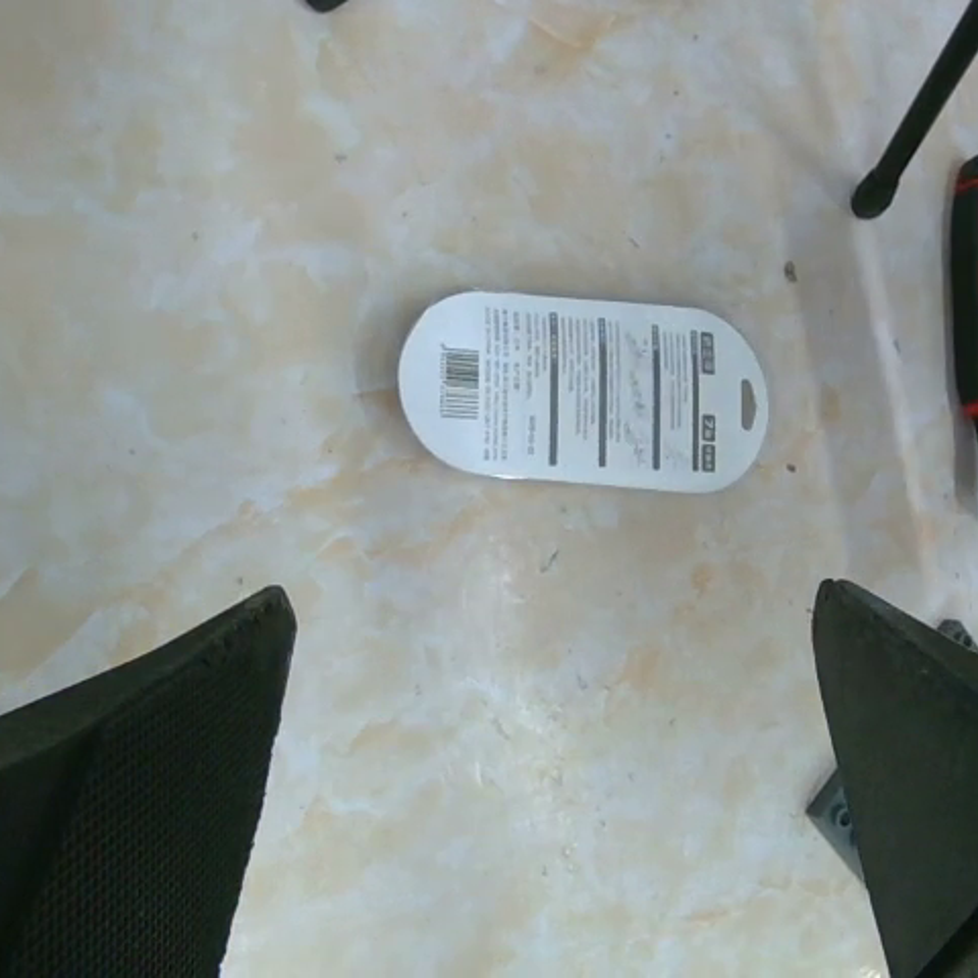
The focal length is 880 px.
Query: How much does the wrist need to advance for the fingertips to be even with the white label @ <559, 388>?
Result: 6.8 in
